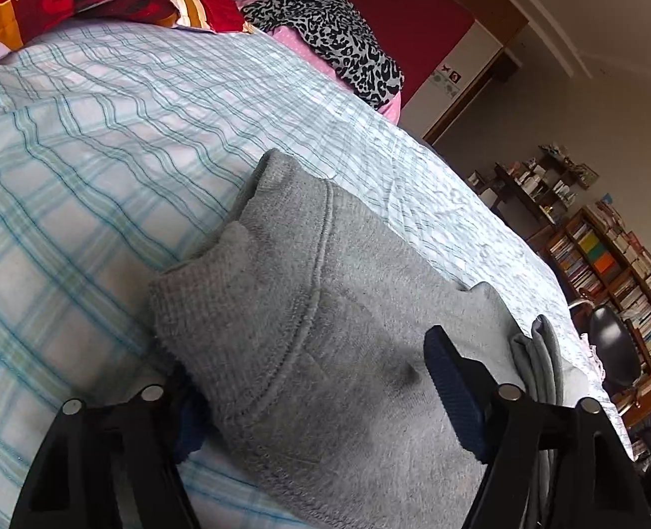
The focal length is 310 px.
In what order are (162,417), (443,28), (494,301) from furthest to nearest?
(443,28) > (494,301) > (162,417)

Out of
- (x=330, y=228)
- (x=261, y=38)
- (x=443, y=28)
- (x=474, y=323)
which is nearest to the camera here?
(x=330, y=228)

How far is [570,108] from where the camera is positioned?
2.681 m

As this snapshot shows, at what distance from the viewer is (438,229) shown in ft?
1.464

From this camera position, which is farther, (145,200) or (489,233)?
(489,233)

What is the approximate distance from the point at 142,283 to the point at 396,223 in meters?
0.297

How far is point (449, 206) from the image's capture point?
636 mm

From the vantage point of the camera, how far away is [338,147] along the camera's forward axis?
0.392 metres

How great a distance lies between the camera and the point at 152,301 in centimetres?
8.7

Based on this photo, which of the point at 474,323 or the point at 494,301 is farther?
the point at 494,301

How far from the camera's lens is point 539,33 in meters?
2.500

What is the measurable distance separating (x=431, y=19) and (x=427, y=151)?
3.166m

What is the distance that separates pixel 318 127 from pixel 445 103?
3934 mm

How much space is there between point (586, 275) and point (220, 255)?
9.326ft

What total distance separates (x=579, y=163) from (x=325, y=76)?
338.2 cm

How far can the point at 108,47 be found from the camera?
0.627ft

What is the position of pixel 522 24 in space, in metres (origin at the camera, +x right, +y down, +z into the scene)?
(2.577, -3.094, 2.444)

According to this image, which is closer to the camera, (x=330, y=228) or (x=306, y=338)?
(x=306, y=338)

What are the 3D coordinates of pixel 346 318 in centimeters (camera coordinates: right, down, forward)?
(0.9, 2.3, 13.1)

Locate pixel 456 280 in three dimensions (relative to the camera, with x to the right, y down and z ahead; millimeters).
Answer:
(162, 22, 356)

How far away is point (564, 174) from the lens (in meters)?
2.438

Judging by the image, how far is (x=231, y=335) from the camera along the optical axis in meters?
0.093

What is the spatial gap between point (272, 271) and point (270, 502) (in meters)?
0.089
